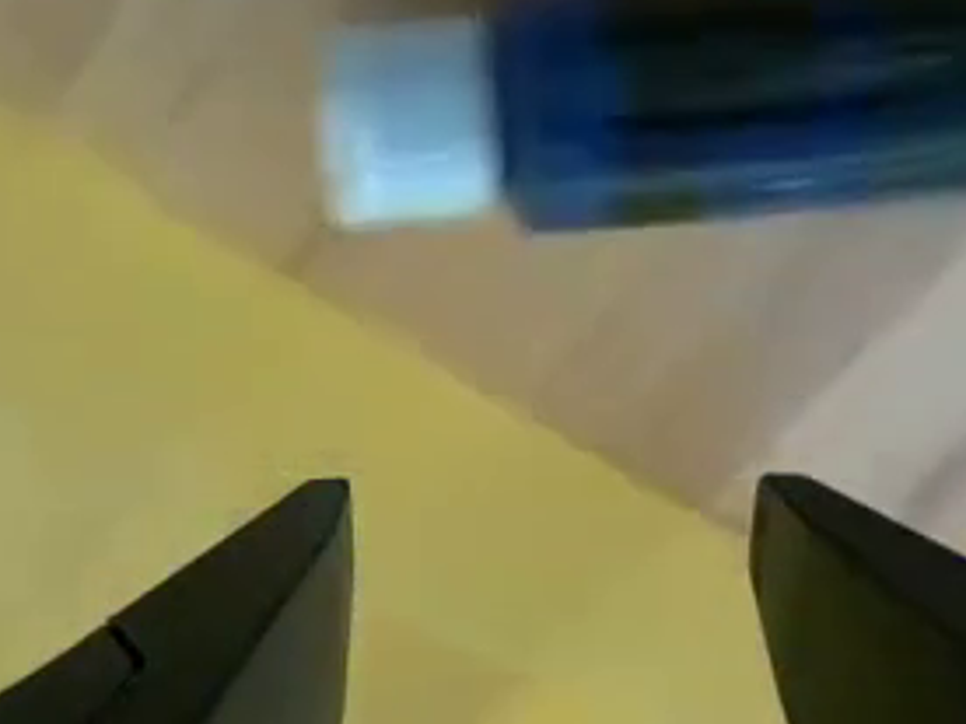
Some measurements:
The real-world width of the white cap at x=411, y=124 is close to 0.9 inches.
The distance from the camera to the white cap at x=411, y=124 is 5.7 inches.
